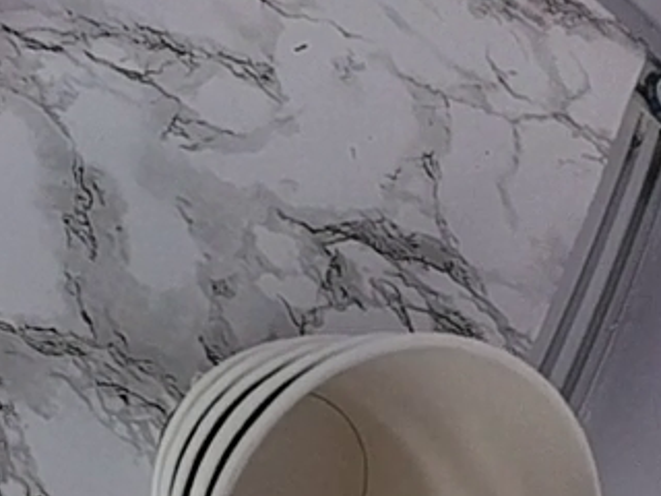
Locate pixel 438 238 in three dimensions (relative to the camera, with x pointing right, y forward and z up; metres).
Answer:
(0.051, 0.336, 0.005)

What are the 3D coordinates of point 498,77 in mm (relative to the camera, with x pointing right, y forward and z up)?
(90, 365, 90)

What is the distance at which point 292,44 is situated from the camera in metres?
0.33

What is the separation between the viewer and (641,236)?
0.41 meters

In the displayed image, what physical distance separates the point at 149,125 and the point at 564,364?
246mm

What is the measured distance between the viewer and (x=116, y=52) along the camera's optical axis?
300 millimetres

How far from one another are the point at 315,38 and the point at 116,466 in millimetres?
214

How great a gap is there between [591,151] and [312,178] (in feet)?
0.55

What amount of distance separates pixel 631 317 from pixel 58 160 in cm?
32.6

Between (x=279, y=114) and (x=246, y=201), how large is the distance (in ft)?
0.15

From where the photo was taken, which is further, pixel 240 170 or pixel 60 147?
pixel 240 170

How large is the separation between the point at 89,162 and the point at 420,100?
6.34 inches

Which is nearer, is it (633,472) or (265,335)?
(265,335)

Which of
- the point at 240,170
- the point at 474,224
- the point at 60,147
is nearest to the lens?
the point at 60,147

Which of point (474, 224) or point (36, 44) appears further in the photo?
point (474, 224)

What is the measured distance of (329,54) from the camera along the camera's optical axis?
0.33 m

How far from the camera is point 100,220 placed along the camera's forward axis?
0.28m

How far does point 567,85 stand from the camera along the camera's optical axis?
381 millimetres

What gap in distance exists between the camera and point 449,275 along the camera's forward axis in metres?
0.33

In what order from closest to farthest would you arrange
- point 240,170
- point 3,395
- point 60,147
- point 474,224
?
1. point 3,395
2. point 60,147
3. point 240,170
4. point 474,224

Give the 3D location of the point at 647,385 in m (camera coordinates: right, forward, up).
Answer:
(0.175, 0.360, -0.072)

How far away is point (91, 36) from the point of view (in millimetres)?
297

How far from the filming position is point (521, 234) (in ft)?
1.16
